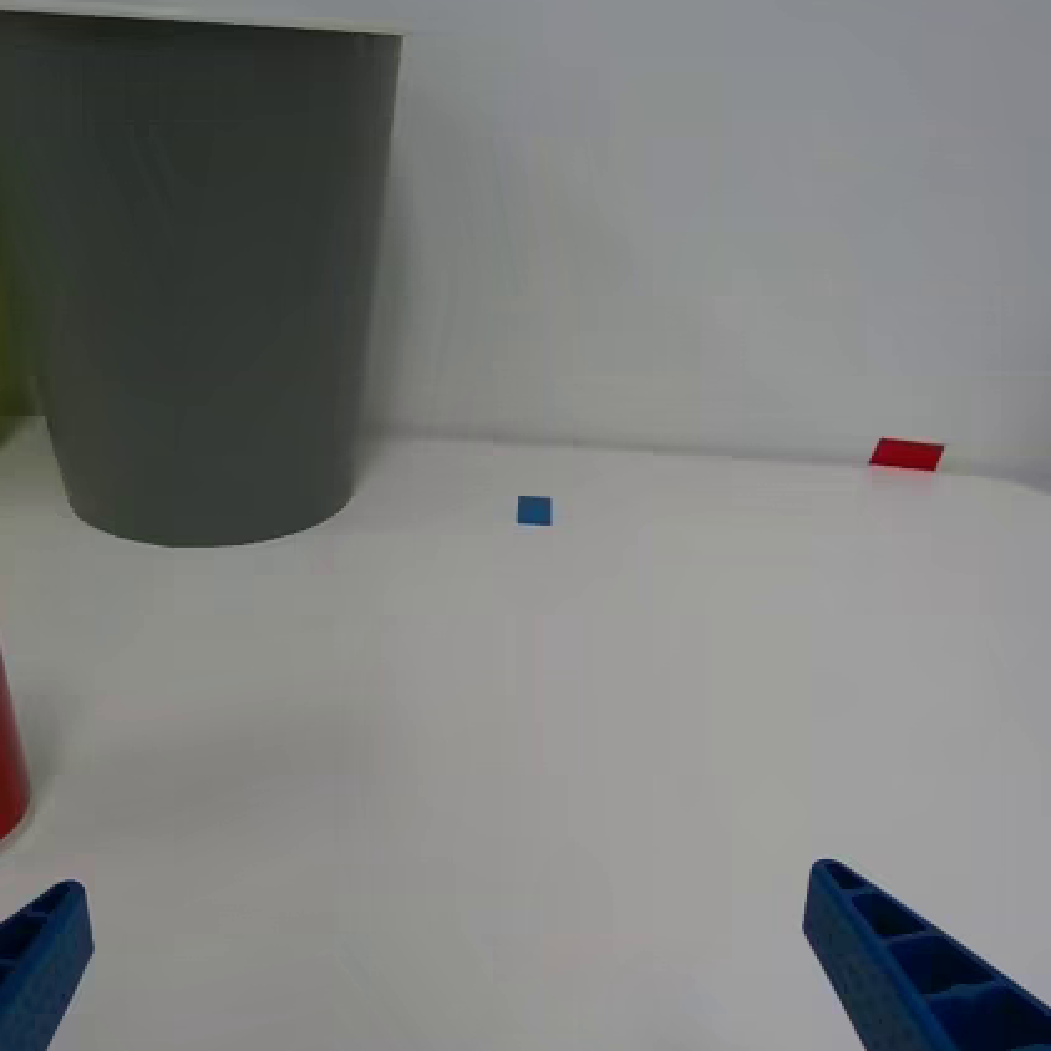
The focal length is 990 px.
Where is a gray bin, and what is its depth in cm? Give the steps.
Location: (190, 270)
Edge pixels: (141, 540), (175, 23)
Span in the image = √((175 - 141)² + (540 - 23)²) = 518 px
True span ≈ 23.1 cm
Distance from the camera = focal length · true span / span in the image = 990 · 23.1 / 518 = 44.1 cm
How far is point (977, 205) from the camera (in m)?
0.555
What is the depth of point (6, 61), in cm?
37.1
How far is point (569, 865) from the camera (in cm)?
31.2
